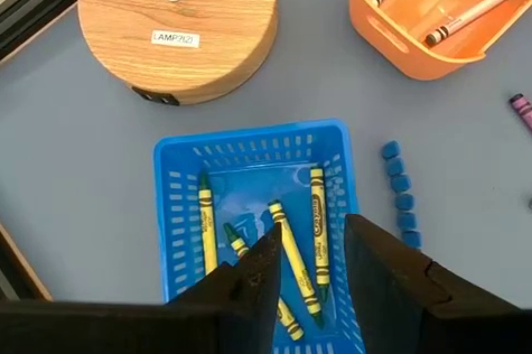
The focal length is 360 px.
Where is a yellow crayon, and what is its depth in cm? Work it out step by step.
Position in the image: (295, 259)
Opposite edges: (272, 201), (321, 326)
Size in the image = √((321 - 272)² + (326 - 201)²) = 134 px
Actual size ≈ 9.0 cm
Depth = focal length · actual size / size in the image = 360 · 9.0 / 134 = 24.2 cm
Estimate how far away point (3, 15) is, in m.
0.271
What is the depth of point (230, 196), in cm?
26.0
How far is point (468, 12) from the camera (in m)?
0.255
